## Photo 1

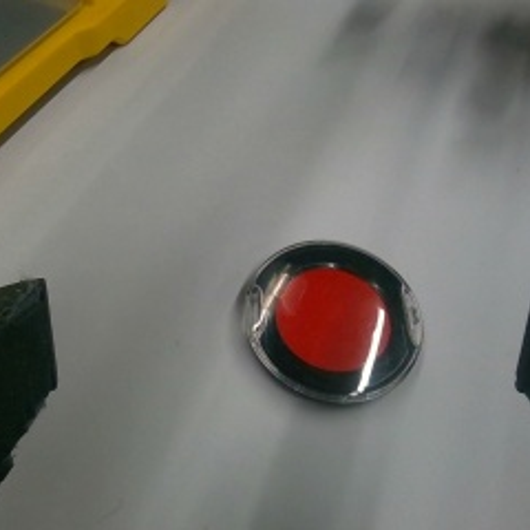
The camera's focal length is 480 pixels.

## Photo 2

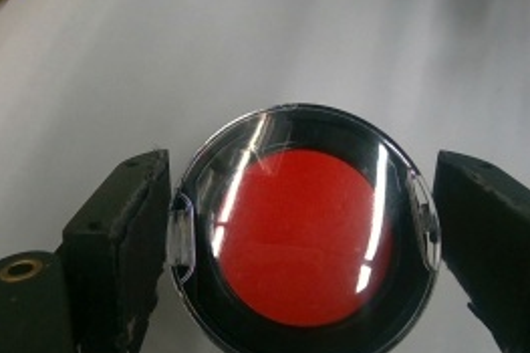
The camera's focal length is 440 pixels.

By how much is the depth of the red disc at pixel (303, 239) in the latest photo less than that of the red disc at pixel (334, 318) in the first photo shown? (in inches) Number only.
3.3

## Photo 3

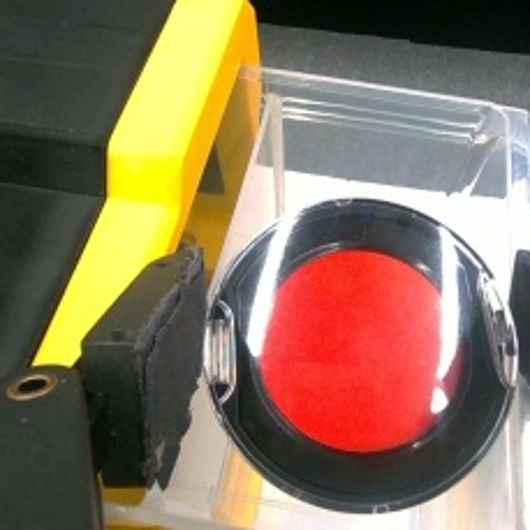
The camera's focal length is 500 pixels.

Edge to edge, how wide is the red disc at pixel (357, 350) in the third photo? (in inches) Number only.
1.2

